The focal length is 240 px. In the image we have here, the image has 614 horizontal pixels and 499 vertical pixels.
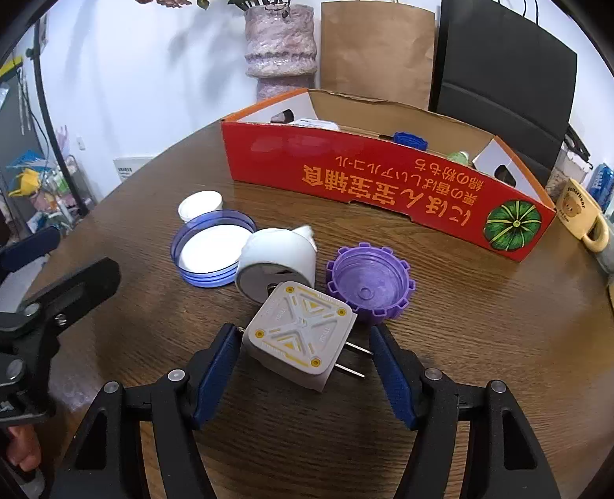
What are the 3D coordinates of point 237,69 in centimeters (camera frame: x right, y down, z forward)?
(-16.1, -42.6, 43.6)

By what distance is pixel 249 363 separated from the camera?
0.390ft

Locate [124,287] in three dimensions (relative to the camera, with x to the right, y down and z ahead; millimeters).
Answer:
(-146, 28, 151)

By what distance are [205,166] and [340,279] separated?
0.243m

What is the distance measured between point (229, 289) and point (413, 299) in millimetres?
123

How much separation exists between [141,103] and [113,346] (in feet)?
2.714

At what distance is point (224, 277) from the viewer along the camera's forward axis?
0.497 feet

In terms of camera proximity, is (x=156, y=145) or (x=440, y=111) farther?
(x=156, y=145)

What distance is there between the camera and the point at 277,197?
0.226m

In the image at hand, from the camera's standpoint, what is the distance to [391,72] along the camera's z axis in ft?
1.008

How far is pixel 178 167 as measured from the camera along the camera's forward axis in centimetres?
28.8

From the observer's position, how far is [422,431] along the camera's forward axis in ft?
0.154

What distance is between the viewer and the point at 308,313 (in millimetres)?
105

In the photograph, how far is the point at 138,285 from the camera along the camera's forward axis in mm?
153

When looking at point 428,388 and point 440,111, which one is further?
point 440,111

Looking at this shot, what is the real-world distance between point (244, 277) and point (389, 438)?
0.379 feet

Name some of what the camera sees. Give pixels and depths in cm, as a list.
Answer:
- plug adapter (303, 337): 9.7 cm
- worktop (466, 370): 11.1 cm

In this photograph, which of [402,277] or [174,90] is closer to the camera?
[402,277]
